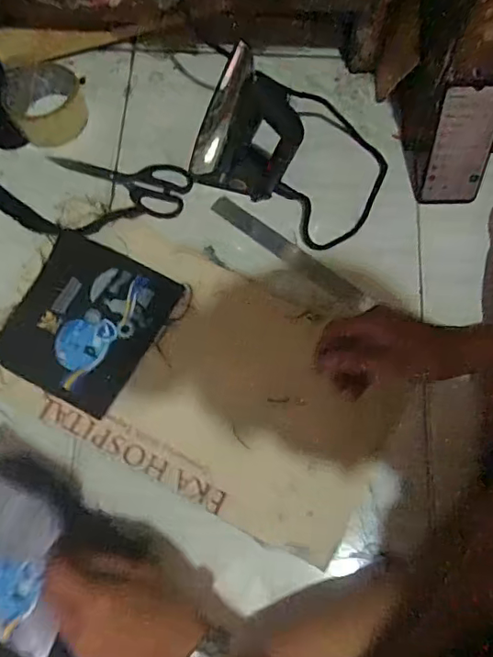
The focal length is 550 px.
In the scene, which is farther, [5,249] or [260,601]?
[5,249]

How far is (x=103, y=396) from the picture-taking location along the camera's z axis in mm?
610

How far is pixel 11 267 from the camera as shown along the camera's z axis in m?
0.670

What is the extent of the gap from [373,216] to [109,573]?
482 millimetres

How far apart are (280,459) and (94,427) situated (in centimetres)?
20.2

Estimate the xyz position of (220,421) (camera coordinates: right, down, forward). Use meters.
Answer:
(-0.027, 0.100, 0.595)

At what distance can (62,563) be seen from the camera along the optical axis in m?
0.399

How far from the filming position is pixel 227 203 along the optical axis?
0.685m

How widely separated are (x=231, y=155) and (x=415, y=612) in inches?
20.00

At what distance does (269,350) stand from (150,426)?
0.499ft

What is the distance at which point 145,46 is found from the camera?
2.428 ft

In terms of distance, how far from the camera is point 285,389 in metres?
0.604

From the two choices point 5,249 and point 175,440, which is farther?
point 5,249

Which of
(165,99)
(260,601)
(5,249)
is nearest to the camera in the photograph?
(260,601)

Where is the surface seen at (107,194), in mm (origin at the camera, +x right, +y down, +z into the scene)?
(-172, -166, 691)

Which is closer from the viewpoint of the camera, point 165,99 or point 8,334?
point 8,334

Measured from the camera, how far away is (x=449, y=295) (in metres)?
0.629

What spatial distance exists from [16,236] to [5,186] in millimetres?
80

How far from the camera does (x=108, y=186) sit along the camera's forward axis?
69.4 cm

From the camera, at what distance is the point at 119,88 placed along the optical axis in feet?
2.424

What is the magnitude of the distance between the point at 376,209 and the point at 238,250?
17.8 cm

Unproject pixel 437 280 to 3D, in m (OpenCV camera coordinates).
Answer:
(0.223, -0.056, 0.638)

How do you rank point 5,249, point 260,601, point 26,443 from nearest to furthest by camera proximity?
point 260,601 < point 26,443 < point 5,249
